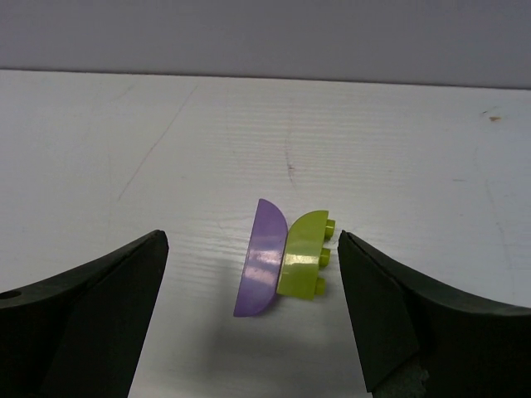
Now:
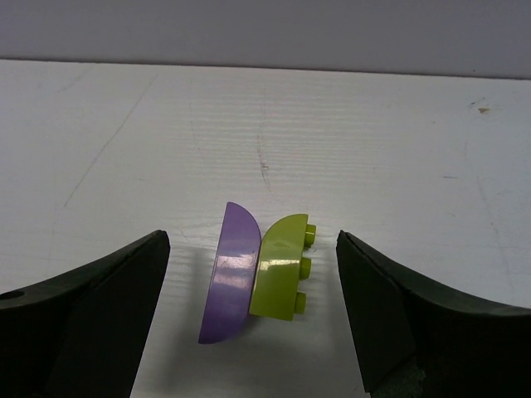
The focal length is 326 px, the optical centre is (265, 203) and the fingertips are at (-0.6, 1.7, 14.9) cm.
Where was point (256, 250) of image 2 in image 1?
[282, 240]
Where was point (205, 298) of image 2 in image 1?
[239, 280]
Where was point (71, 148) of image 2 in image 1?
[124, 150]
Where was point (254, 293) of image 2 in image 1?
[280, 276]
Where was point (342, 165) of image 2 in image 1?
[361, 168]
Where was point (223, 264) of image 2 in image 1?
[255, 252]
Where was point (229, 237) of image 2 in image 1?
[260, 229]
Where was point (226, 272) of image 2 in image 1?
[257, 258]
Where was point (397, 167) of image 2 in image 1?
[411, 170]
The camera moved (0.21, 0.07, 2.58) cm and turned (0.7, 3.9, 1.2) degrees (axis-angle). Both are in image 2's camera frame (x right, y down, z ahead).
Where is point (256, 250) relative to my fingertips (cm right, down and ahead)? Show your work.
Same point in image 1: (282, 240)
Lens distortion: small
With the camera's turn undone = (282, 240) rotated by (-0.7, -3.9, -1.2) degrees = (261, 244)
Parallax in y = 244 − 250 = -6 px, too small to triangulate
Depth by eye ≈ 14.6 cm
Right of the camera = (x − centre x) × depth ÷ focal length = (256 − 265) × 14.6 ÷ 326 = -0.4 cm
Down from the camera = (y − centre y) × depth ÷ focal length = (250 − 203) × 14.6 ÷ 326 = 2.1 cm
Offset = (right, down, depth) − fingertips = (-0.4, 2.1, 14.6) − (-0.6, 1.7, 14.9) = (0.2, 0.4, -0.3) cm
Between the fingers? yes
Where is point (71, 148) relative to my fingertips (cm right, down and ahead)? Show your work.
Same point in image 1: (124, 150)
Lens distortion: small
With the camera's turn undone = (124, 150) rotated by (-0.7, -3.9, -1.2) degrees = (96, 156)
Parallax in x = 96 − 71 = 25 px
Pixels from centre = 96 − 265 = -169 px
Depth = (focal length × move right − pixels from centre × move ahead) ÷ parallax = (326 × 0.21 − (-169) × 2.58) ÷ 25 = (68.46 − (-436.02)) ÷ 25 = 504.48 ÷ 25 = 20.2 cm
Right of the camera ≈ -12.2 cm
Down from the camera ≈ -3.5 cm
Offset = (right, down, depth) − fingertips = (-12.2, -3.5, 20.2) − (-0.6, 1.7, 14.9) = (-11.6, -5.2, 5.3) cm
Between the fingers? no
